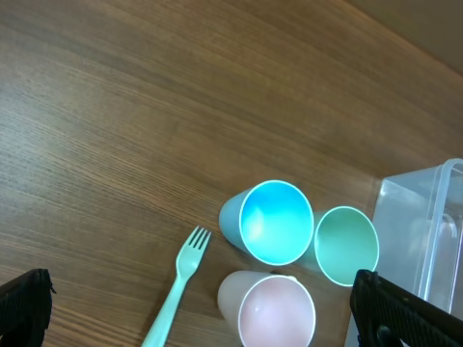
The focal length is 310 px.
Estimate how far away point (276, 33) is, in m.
0.409
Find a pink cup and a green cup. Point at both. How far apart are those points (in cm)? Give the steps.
Pink cup: pixel (265, 304), depth ~ 29.3 cm
Green cup: pixel (344, 251), depth ~ 33.4 cm
Offset in the image plane ~ 10.1 cm
Depth offset = 33.4 - 29.3 = 4.1 cm
Total distance = sqrt(offset in the image plane**2 + depth offset**2) = sqrt(10.1**2 + 4.1**2) = 10.9 cm
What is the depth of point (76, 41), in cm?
33.4
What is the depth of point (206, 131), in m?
0.364
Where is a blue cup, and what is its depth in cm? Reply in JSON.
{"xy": [265, 215], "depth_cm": 35.4}
